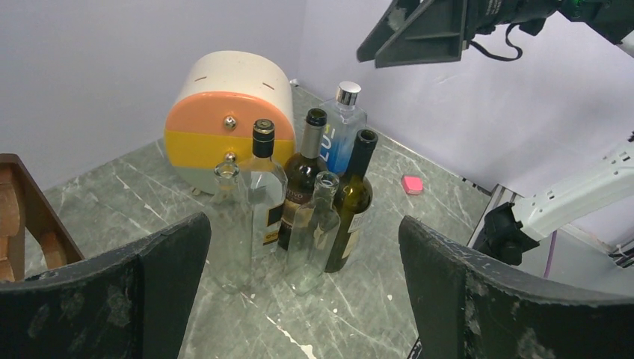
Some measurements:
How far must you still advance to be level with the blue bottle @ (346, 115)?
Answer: 11.6 inches
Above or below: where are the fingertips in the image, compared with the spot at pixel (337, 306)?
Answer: above
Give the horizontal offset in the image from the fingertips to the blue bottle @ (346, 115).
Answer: 1.9 inches to the right
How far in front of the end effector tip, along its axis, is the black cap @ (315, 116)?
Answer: 10.2 inches
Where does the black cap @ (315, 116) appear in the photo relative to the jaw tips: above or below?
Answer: above
